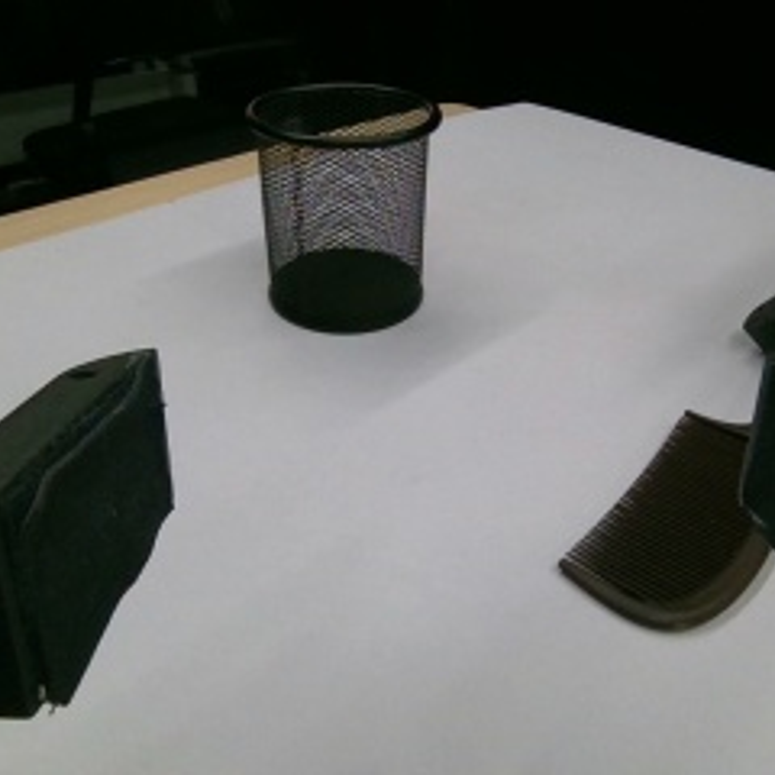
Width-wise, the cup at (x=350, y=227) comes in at 7.5 centimeters.
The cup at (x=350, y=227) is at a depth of 32.1 centimeters.
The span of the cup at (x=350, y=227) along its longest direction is 12.6 centimeters.
